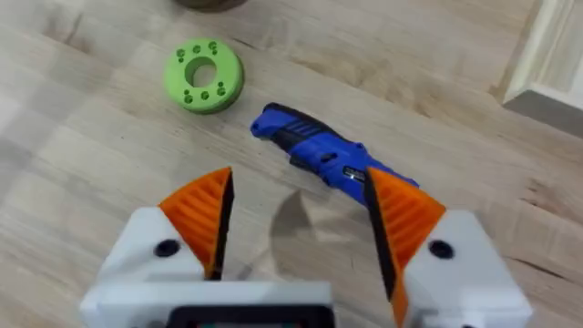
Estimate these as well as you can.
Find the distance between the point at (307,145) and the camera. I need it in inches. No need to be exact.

13 in

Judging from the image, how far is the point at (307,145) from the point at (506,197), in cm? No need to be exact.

22 cm

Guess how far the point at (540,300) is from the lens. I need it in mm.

333 mm

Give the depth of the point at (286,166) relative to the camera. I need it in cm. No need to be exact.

38 cm

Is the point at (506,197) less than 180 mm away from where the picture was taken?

Nope

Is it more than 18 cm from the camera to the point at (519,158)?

Yep

